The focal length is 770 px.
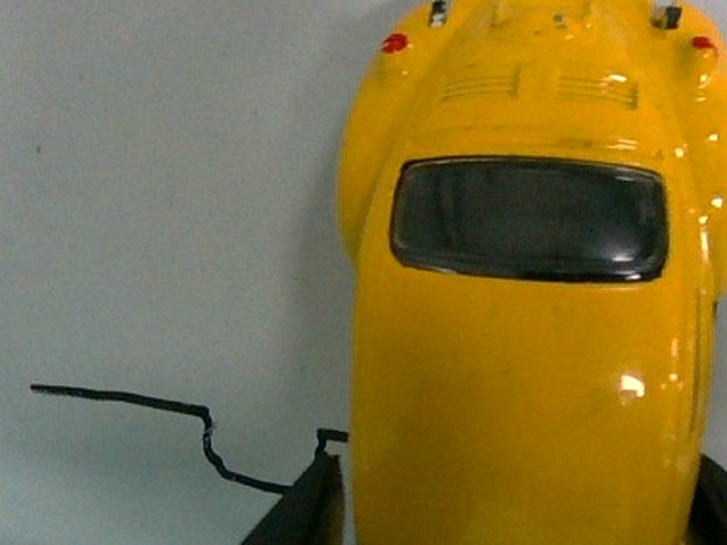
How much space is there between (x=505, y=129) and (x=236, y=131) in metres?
0.048

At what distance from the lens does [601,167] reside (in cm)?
7.4

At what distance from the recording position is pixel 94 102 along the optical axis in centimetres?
11.7

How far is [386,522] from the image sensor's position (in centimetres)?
8.4

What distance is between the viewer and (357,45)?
102mm

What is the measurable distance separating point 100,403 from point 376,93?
0.279 feet

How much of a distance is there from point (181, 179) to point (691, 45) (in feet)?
0.243

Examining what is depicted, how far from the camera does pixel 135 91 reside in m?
0.115

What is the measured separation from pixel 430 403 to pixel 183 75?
0.062 m

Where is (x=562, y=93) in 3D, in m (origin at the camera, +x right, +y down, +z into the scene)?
(0.020, -0.018, 0.077)

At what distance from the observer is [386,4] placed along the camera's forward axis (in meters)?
0.099

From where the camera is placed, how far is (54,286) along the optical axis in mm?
134

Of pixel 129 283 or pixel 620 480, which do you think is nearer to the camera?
pixel 620 480

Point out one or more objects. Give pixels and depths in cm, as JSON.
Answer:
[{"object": "yellow beetle toy", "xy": [536, 365], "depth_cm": 7.3}]

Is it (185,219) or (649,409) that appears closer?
(649,409)

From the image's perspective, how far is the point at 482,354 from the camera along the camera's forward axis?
2.93 inches

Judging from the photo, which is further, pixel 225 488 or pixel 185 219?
pixel 225 488

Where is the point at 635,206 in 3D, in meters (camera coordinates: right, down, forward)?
(0.026, -0.006, 0.072)
